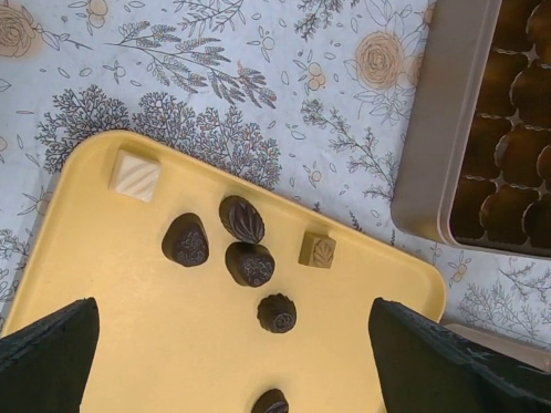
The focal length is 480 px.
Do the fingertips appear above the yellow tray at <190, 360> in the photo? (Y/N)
Y

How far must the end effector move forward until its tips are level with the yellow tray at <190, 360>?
0.076m

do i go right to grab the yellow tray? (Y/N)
N

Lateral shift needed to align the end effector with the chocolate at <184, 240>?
Left 0.036m

